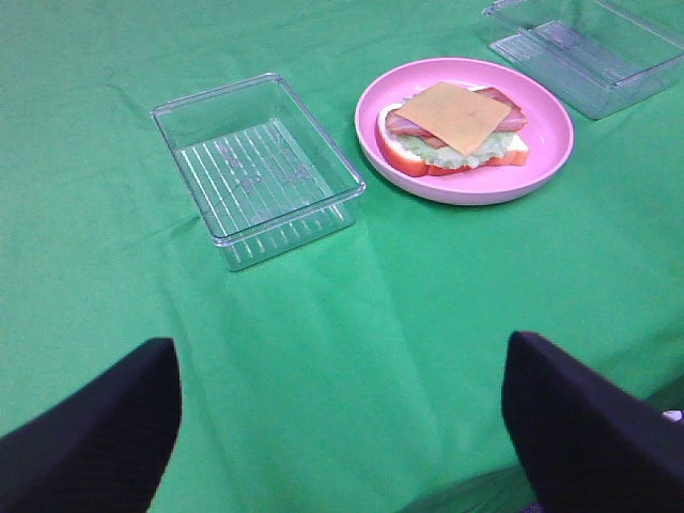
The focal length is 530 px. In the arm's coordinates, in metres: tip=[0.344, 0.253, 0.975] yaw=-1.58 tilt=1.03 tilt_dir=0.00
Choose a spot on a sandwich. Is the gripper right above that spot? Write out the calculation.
Sandwich: at (452, 128)
Going straight down, the gripper lands: below the picture
Gap right in the picture ≈ 0.109 m
Gap up in the picture ≈ 0.335 m
Picture right, in the arm's axes = (cos(yaw), sin(yaw)) = (cos(-1.58), sin(-1.58)) = (-0.009, -1.000)
Picture up, in the arm's axes = (-sin(yaw), cos(yaw)) = (1.000, -0.009)
Move = gap right * picture right + gap up * picture up = 0.109 * (-0.009, -1.000) + 0.335 * (1.000, -0.009) = (0.334, -0.112) m
Goal = tip + move = (0.344, 0.253) + (0.334, -0.112) = (0.678, 0.141) m
Distance to move = sqrt(0.334^2 + (-0.112)^2) = 0.352 m
Lined up (within 0.02 m)? 0.352 >= 0.02, so no
